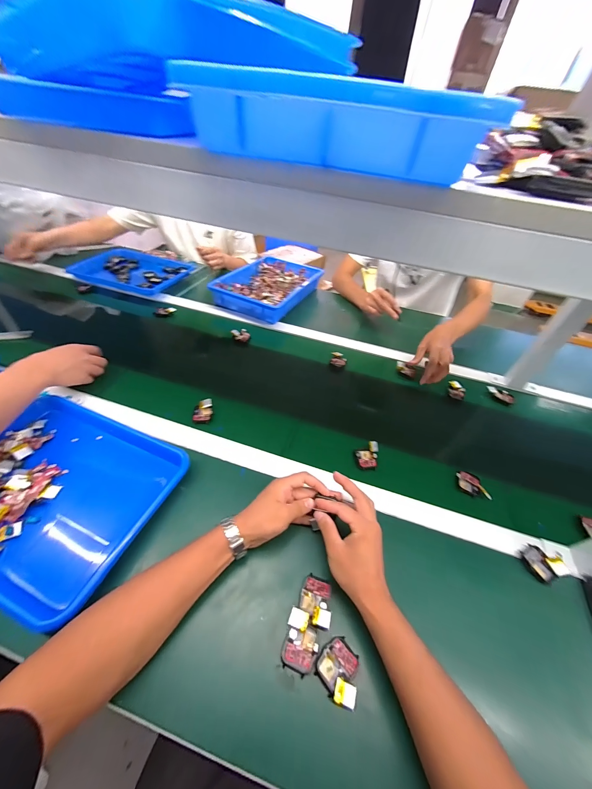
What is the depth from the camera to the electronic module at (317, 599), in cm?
35.8
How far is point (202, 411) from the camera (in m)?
0.555
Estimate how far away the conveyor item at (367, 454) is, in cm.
52.6
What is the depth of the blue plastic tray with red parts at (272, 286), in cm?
94.3
